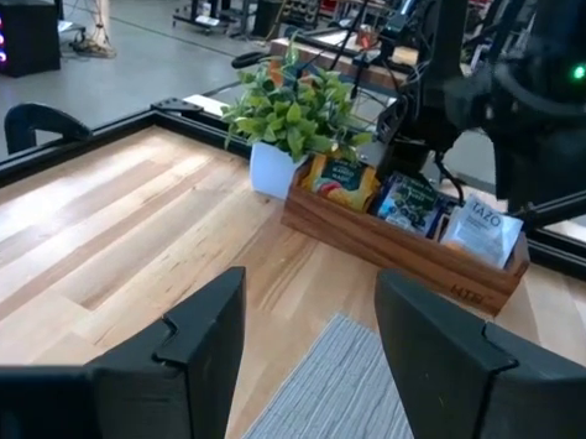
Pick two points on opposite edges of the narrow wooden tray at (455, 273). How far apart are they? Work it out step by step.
Physical size: about 24.2 cm
Opposite edges: (292, 186), (519, 279)
Apparent size = sqrt((519 - 292)^2 + (279 - 186)^2) = 245 px
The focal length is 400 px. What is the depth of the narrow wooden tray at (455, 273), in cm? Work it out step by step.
Distance = focal length * physical size / apparent size = 400 * 24.2 / 245 = 39.5 cm
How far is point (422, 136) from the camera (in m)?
0.468
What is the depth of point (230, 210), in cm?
45.5
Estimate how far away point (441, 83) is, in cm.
44.9
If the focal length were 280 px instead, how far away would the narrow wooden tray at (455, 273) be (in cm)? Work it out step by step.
Distance = focal length * physical size / apparent size = 280 * 24.2 / 245 = 27.7 cm
